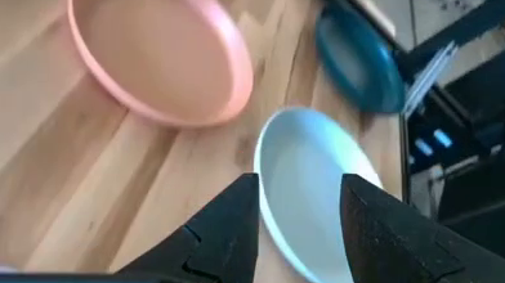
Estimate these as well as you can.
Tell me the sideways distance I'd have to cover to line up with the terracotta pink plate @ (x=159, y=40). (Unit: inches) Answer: 4.5 inches to the left
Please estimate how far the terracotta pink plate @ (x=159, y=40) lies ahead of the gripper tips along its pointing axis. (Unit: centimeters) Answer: about 30.5 centimeters
